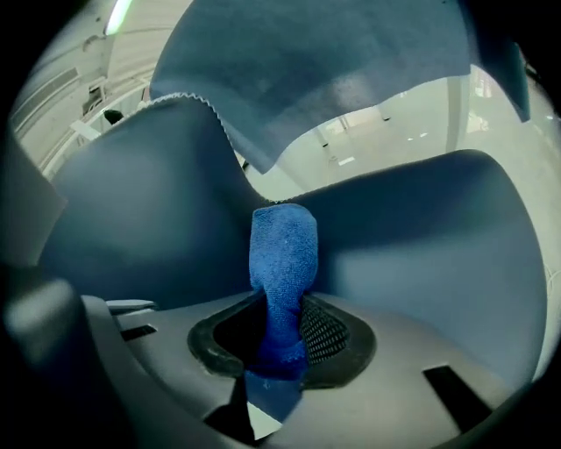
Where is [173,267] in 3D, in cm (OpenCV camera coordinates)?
(-13.7, 5.5, 13.4)

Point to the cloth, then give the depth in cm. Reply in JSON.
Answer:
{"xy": [282, 264], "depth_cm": 9.8}

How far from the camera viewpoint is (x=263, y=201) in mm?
240

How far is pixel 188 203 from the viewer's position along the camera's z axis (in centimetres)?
14.8

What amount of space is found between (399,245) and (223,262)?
0.710 ft

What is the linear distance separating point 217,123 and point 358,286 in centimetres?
27.6

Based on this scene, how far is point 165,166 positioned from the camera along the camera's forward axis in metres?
0.127

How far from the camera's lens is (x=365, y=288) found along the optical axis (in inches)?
4.54

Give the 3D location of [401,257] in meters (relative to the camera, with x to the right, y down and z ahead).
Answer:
(0.120, 0.033, 0.104)

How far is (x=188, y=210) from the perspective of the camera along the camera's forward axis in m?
0.148

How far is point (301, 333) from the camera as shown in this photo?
89 millimetres

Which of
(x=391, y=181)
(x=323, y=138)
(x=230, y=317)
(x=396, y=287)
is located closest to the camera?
(x=230, y=317)

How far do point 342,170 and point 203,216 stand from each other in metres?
0.814

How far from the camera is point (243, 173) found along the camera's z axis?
8.41 inches

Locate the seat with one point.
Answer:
[421,246]

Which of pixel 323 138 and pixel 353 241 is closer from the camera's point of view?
pixel 353 241

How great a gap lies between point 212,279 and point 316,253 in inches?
5.68

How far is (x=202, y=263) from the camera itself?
0.156 m

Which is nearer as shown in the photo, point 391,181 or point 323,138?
point 391,181
